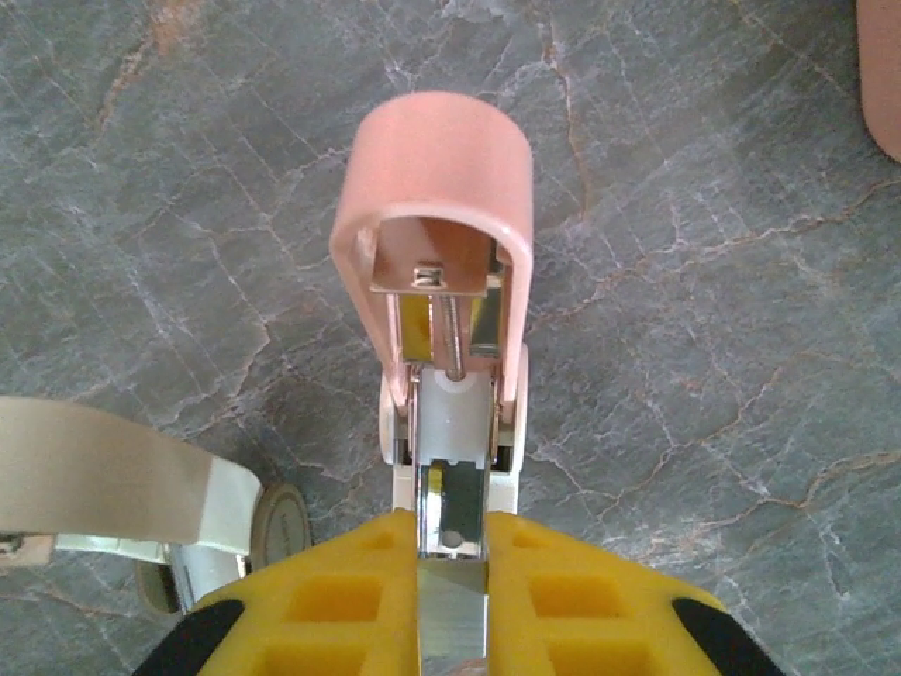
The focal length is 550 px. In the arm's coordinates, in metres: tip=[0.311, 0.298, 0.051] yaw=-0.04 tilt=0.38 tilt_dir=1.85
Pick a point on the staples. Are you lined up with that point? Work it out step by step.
Staples: at (454, 613)
Going straight down, the gripper lands at: (466, 510)
Error right in the image ~ 0.000 m
Error up in the image ~ -0.013 m
Image right, in the arm's axes = (cos(yaw), sin(yaw)) = (cos(-0.04), sin(-0.04)) = (0.999, -0.040)
Image up, in the arm's axes = (-sin(yaw), cos(yaw)) = (0.040, 0.999)
Move = error right * image right + error up * image up = 0.000 * (0.999, -0.040) + (-0.013) * (0.040, 0.999) = (-0.001, -0.013) m
Target = tip + move = (0.311, 0.298) + (-0.001, -0.013) = (0.310, 0.285) m
Length of the move = sqrt((-0.001)**2 + (-0.013)**2) = 0.013 m
Lined up (within 0.02 m)? 0.013 < 0.02, so yes
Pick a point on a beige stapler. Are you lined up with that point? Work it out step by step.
Beige stapler: at (114, 472)
Going straight down, the gripper lands at: (466, 510)
Error right in the image ~ -0.043 m
Error up in the image ~ 0.018 m
Image right, in the arm's axes = (cos(yaw), sin(yaw)) = (cos(-0.04), sin(-0.04)) = (0.999, -0.040)
Image up, in the arm's axes = (-sin(yaw), cos(yaw)) = (0.040, 0.999)
Move = error right * image right + error up * image up = -0.043 * (0.999, -0.040) + 0.018 * (0.040, 0.999) = (-0.042, 0.020) m
Target = tip + move = (0.311, 0.298) + (-0.042, 0.020) = (0.269, 0.318) m
Length of the move = sqrt((-0.042)**2 + 0.020**2) = 0.047 m
Lined up (within 0.02 m)? 0.047 >= 0.02, so no
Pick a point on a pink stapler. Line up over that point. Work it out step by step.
Pink stapler: at (438, 211)
Going straight down, the gripper lands at: (466, 510)
Error right in the image ~ 0.004 m
Error up in the image ~ 0.049 m
Image right, in the arm's axes = (cos(yaw), sin(yaw)) = (cos(-0.04), sin(-0.04)) = (0.999, -0.040)
Image up, in the arm's axes = (-sin(yaw), cos(yaw)) = (0.040, 0.999)
Move = error right * image right + error up * image up = 0.004 * (0.999, -0.040) + 0.049 * (0.040, 0.999) = (0.006, 0.049) m
Target = tip + move = (0.311, 0.298) + (0.006, 0.049) = (0.317, 0.347) m
Length of the move = sqrt(0.006**2 + 0.049**2) = 0.049 m
Already lined up (within 0.02 m)? 0.049 >= 0.02, so no
